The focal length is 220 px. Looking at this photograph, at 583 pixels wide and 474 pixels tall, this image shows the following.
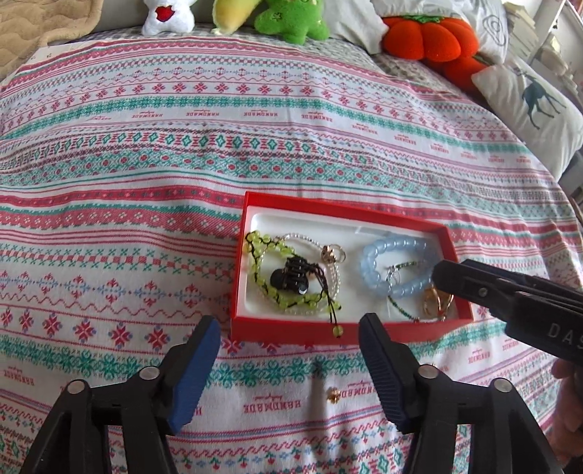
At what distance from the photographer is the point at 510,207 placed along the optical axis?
35.8 cm

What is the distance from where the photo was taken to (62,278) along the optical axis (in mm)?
152

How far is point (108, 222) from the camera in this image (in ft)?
0.62

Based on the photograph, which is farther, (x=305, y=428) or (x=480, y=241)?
(x=480, y=241)

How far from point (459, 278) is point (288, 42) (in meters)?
0.57

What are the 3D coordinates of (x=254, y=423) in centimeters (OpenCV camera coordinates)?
(-2.6, 12.6, 15.8)

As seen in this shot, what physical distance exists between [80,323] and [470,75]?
99.1cm

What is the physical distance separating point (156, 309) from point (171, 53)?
0.37 m

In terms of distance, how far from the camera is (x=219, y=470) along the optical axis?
12.9 cm

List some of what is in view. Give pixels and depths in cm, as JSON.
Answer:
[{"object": "black charm", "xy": [288, 279], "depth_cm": 16.5}]

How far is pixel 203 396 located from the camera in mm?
155

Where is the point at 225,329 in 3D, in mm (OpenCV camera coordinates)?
(-49, 63, 188)

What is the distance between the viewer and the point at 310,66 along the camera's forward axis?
0.35 m

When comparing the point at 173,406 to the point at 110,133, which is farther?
the point at 110,133

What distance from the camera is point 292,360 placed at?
185 millimetres

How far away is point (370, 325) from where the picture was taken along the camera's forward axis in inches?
4.02

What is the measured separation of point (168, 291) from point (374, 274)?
0.15 meters
